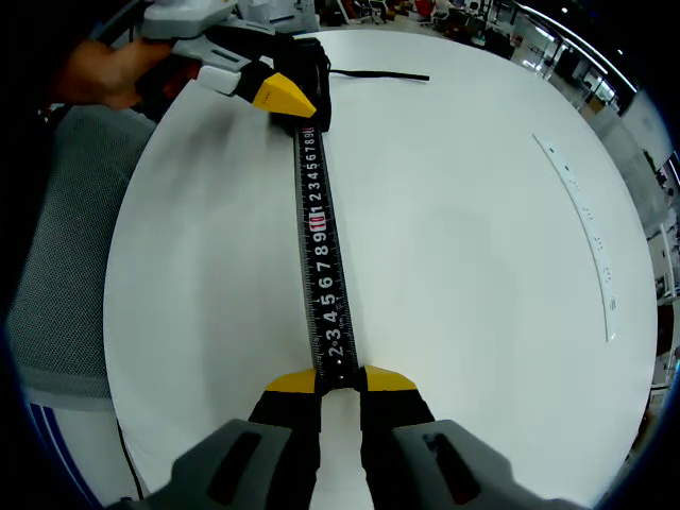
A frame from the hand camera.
Query: I'm trying to tell which is farther from the camera, pixel (339, 329) or pixel (228, 260).
Result: Pixel (228, 260)
Query: From the camera, how far is pixel (295, 362), in cm?
Result: Around 12.8 cm
Query: Estimate how far pixel (295, 362) lies from pixel (228, 260) in the physical scene. Give it in cm.
Result: Around 8.7 cm
Query: Find the depth of pixel (291, 295). Give it in cm.
Result: Around 14.1 cm
Query: Need depth of pixel (453, 149) from the camera. Give it in cm.
Result: Around 17.7 cm
